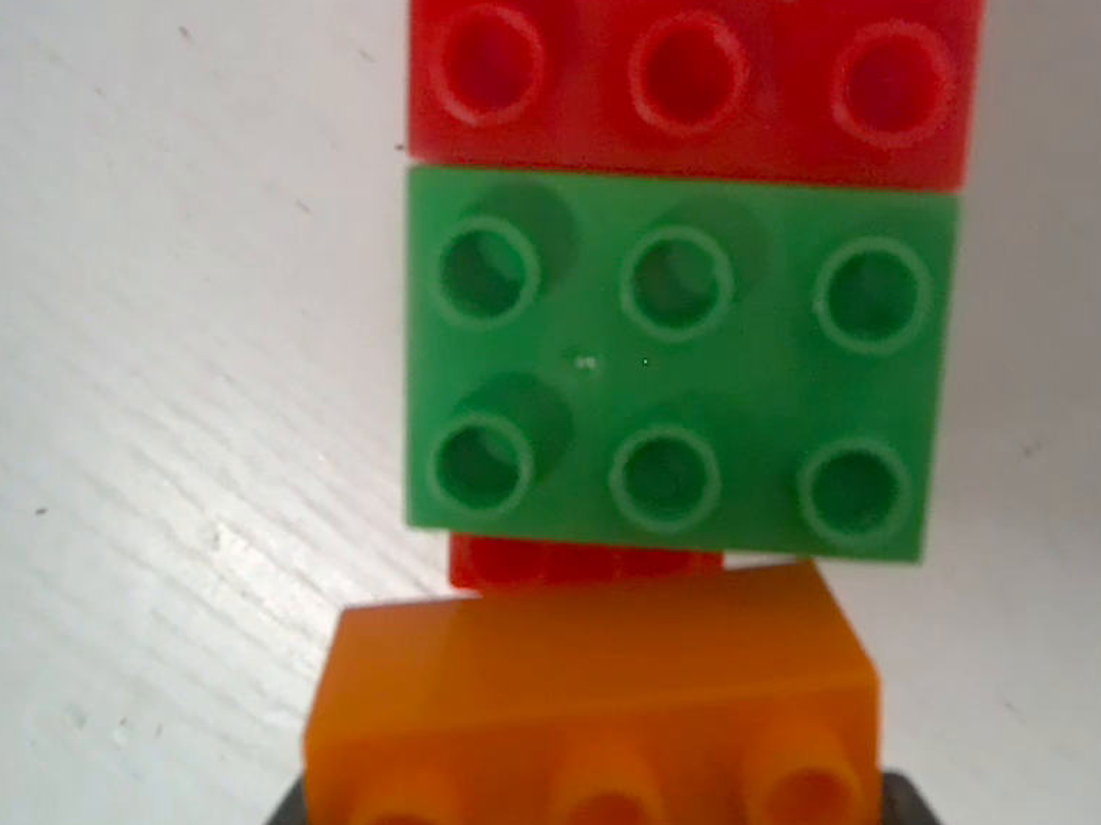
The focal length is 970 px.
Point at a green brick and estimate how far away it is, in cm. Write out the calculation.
Location: (670, 341)
Opposite edges: (409, 348), (940, 378)
Apparent size = √((940 - 409)² + (378 - 348)²) = 532 px
Actual size ≈ 4.5 cm
Distance = focal length × actual size / apparent size = 970 × 4.5 / 532 = 8.2 cm
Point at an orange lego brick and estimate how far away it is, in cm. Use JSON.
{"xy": [584, 766], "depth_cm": 7.1}
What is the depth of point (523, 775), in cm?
7.1
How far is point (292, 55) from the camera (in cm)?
11.7
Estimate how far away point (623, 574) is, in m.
0.090
